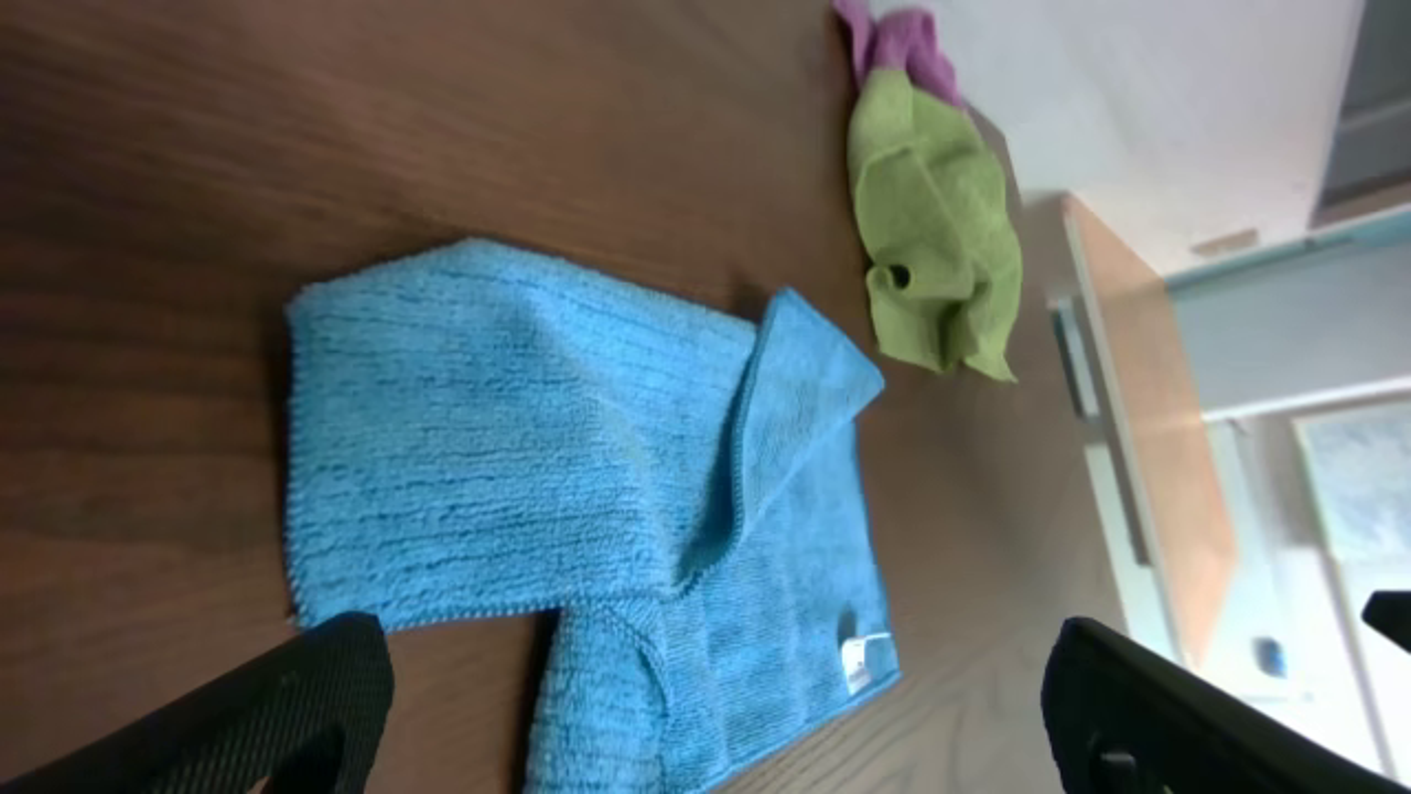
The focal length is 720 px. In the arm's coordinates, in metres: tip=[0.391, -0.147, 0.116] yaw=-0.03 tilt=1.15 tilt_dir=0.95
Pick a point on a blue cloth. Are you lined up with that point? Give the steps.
Blue cloth: at (576, 448)
Where the gripper would land if lowered straight down: (284, 668)
Gap right in the picture ~ 0.061 m
Gap up in the picture ~ 0.066 m
Picture right, in the arm's axes = (cos(yaw), sin(yaw)) = (cos(-0.03), sin(-0.03)) = (1.000, -0.030)
Picture up, in the arm's axes = (-sin(yaw), cos(yaw)) = (0.030, 1.000)
Move = gap right * picture right + gap up * picture up = 0.061 * (1.000, -0.030) + 0.066 * (0.030, 1.000) = (0.063, 0.064) m
New position = tip + move = (0.391, -0.147) + (0.063, 0.064) = (0.454, -0.083) m
Length of the move = sqrt(0.063**2 + 0.064**2) = 0.090 m
Lined up (within 0.02 m)? 0.090 >= 0.02, so no
